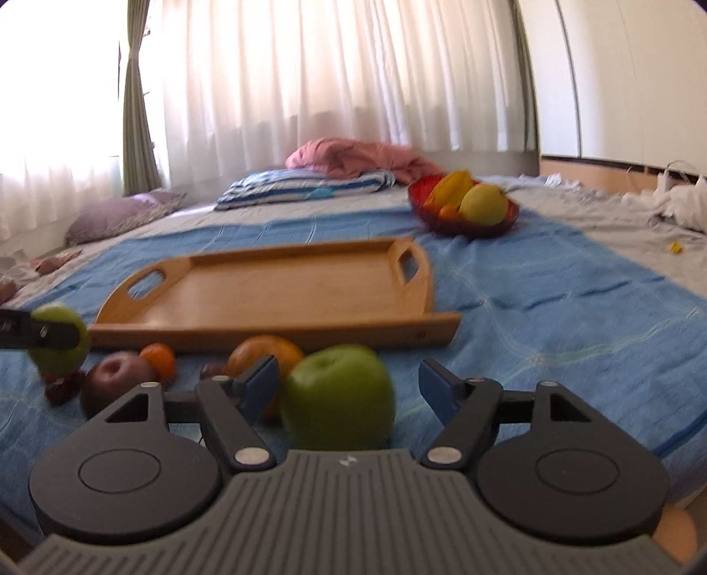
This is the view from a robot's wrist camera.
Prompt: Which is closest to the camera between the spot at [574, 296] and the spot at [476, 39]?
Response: Comparing how far the spot at [574, 296] and the spot at [476, 39] are from the camera, the nearer is the spot at [574, 296].

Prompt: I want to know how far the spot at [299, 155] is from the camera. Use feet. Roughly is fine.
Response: The camera sees the spot at [299, 155] at a depth of 4ft.

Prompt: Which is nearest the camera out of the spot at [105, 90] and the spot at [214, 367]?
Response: Depth-wise, of the spot at [105, 90] and the spot at [214, 367], the nearer is the spot at [214, 367].

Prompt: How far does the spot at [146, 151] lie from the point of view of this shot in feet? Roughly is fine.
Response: Seen from the camera, the spot at [146, 151] lies at a depth of 5ft.

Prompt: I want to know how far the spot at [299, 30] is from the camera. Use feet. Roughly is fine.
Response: The picture puts the spot at [299, 30] at a depth of 5ft.

